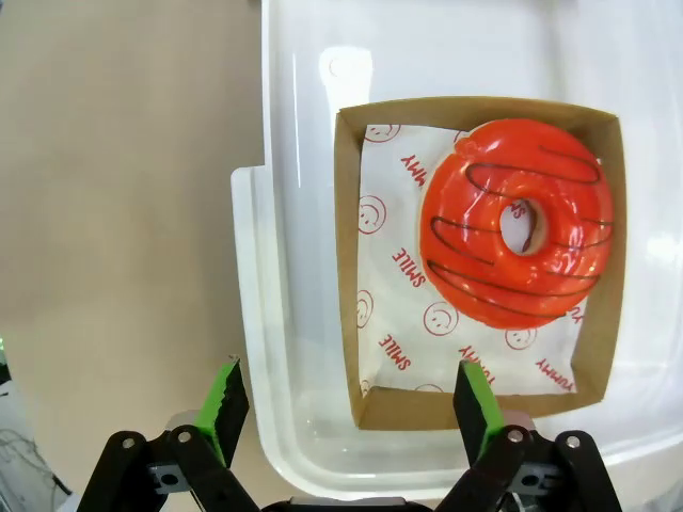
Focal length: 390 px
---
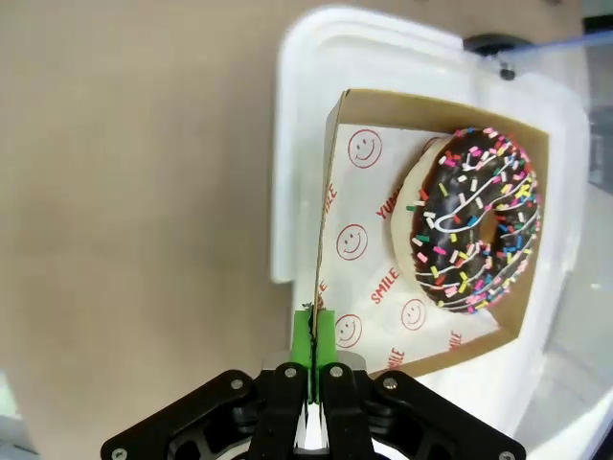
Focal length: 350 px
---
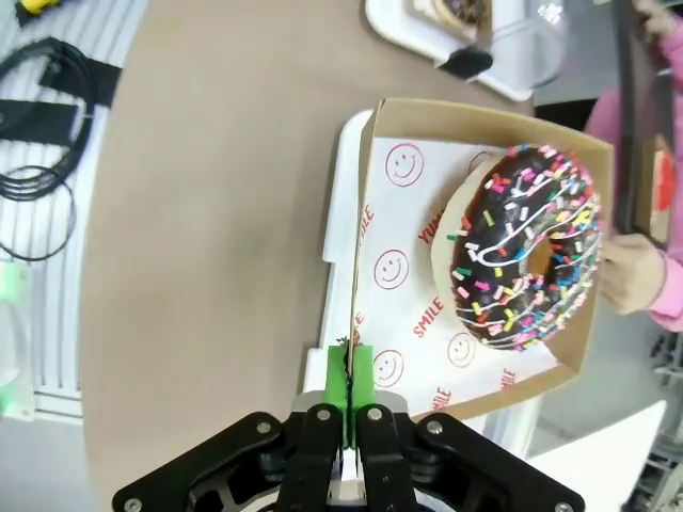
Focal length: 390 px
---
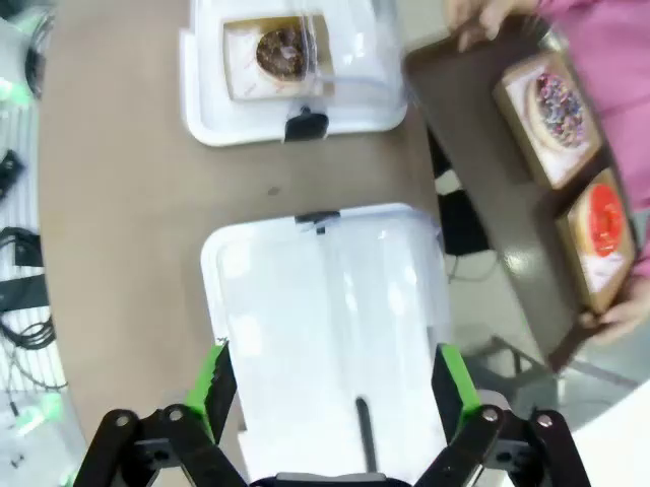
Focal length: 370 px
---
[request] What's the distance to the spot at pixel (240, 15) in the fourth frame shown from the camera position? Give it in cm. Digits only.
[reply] 45.5
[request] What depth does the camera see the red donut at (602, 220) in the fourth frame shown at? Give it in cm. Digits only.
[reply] 32.8
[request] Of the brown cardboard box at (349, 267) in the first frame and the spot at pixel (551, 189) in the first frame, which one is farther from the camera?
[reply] brown cardboard box at (349, 267) in the first frame
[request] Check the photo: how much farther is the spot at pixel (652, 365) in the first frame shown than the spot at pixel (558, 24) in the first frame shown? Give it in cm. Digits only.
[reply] 3.0
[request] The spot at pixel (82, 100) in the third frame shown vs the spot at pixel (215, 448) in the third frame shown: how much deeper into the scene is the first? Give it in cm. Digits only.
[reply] 32.1
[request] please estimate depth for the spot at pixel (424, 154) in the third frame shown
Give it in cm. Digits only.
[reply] 15.9
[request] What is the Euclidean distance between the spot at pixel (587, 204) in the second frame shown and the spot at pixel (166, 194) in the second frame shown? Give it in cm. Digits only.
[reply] 38.7
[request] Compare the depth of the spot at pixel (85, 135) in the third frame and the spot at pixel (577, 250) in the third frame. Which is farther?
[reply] spot at pixel (85, 135) in the third frame
